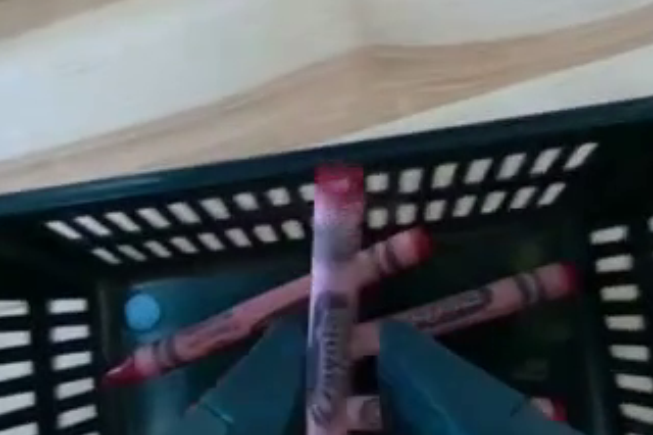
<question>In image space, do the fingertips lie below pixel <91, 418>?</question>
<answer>No.</answer>
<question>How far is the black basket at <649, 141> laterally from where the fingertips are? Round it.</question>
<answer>6 centimeters right or so.</answer>
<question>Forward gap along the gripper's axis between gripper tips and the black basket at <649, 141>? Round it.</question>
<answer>About 3 centimeters, forward only.</answer>
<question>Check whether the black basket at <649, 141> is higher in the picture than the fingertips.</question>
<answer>Yes.</answer>
